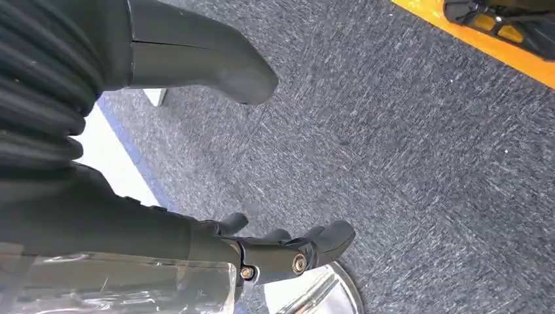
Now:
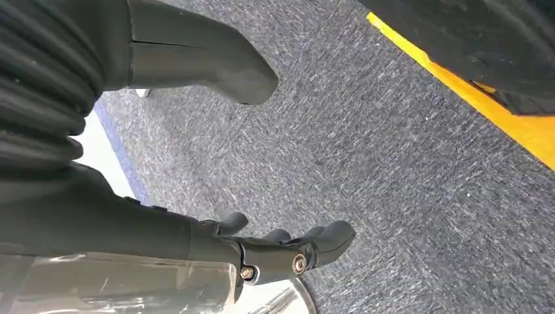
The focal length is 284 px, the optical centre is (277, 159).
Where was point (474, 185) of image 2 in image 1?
[511, 140]
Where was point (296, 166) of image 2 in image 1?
[320, 150]
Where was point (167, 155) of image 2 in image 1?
[187, 159]
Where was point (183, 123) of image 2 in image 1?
[200, 125]
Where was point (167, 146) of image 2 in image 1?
[187, 150]
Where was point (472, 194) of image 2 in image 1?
[511, 150]
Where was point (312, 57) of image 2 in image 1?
[324, 39]
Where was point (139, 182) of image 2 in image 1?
[163, 191]
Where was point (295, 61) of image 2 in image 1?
[307, 46]
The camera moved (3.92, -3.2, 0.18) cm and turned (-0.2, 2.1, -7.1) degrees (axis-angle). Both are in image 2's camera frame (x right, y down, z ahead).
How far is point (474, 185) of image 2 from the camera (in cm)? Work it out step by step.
Same point in image 1: (511, 140)
Lens distortion: small
Corrected for the turn = (511, 140) rotated by (0.2, -2.1, 7.1) degrees = (495, 167)
Shift in x = 495 - 474 = 21 px
Pixels from centre = 495 - 277 = 218 px
Depth = (focal length × move right - pixels from centre × move ahead) / shift = (284 × 3.92 - 218 × 0.18) / 21 = (1113.28 - 39.24) / 21 = 1074.04 / 21 = 51.1 cm
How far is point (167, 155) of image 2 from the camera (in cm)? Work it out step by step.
Same point in image 1: (187, 159)
Lens distortion: small
Corrected for the turn = (187, 159) rotated by (0.2, -2.1, 7.1) degrees = (176, 146)
Shift in x = 176 - 167 = 9 px, too small to triangulate
Estimated depth ≈ 109.3 cm
